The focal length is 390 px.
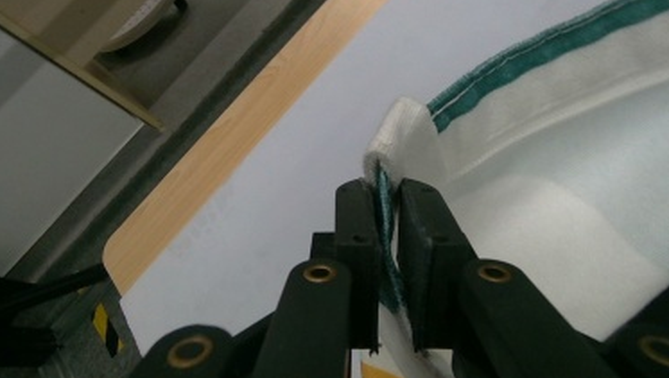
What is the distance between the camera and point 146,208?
1.453 feet

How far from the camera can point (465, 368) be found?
7.2cm

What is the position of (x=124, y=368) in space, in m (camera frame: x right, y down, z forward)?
(-0.576, 0.493, 1.071)

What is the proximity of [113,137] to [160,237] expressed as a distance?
1.065 m

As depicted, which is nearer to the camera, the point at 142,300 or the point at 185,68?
the point at 142,300

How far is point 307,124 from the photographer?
381 millimetres

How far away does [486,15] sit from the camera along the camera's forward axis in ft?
1.157

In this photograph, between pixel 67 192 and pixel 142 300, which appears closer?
pixel 142 300

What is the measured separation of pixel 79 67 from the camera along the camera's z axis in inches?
45.25

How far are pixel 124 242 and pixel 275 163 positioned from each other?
0.202 metres

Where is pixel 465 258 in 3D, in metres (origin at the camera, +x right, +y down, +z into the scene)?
(0.026, 0.014, 0.076)

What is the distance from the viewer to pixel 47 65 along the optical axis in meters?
1.077

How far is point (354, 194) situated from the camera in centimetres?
10.4

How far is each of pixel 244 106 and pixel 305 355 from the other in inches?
16.75

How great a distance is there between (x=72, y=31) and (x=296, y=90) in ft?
3.338

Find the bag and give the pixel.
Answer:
(573, 181)

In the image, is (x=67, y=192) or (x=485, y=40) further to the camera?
(x=67, y=192)

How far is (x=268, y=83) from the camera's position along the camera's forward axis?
0.451 m
